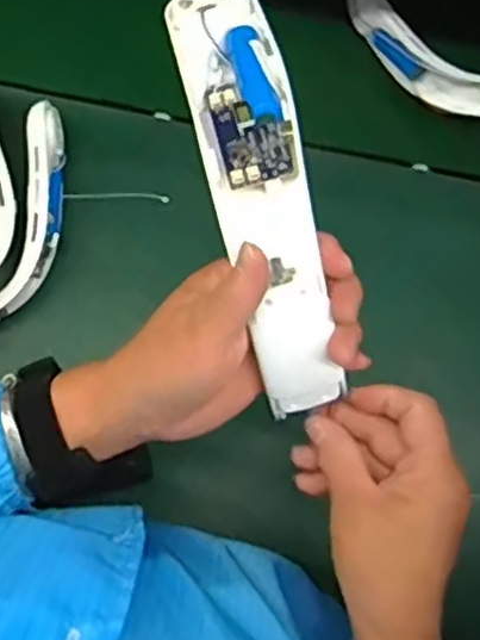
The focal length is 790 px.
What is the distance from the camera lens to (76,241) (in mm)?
726

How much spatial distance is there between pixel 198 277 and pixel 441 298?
36.8 cm

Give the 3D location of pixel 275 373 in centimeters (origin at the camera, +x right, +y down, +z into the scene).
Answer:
(1.8, 2.6, 41.2)

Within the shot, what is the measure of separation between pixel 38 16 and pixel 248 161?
478 mm

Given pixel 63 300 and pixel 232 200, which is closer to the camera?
pixel 232 200

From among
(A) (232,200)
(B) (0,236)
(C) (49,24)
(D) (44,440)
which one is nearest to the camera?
(A) (232,200)

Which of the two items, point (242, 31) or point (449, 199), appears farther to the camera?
point (449, 199)

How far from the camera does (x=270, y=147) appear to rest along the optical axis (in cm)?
37.7

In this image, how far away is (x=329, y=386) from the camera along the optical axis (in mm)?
423

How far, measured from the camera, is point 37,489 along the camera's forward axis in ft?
1.38

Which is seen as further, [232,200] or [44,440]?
[44,440]

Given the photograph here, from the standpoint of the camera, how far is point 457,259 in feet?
2.33

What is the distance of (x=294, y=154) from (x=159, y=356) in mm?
118

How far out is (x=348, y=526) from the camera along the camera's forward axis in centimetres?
40.6

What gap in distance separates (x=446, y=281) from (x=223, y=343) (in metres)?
0.39

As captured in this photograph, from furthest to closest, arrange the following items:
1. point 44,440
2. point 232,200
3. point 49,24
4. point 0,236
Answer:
point 49,24 → point 0,236 → point 44,440 → point 232,200

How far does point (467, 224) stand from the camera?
2.346 ft

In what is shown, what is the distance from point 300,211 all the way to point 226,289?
53mm

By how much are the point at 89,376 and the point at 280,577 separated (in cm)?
15.5

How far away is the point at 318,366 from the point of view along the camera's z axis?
16.12 inches

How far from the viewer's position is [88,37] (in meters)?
0.77

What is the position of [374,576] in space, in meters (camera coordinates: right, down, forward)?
(0.065, 0.121, 0.393)

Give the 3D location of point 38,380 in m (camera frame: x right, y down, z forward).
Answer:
(-0.107, 0.031, 0.423)
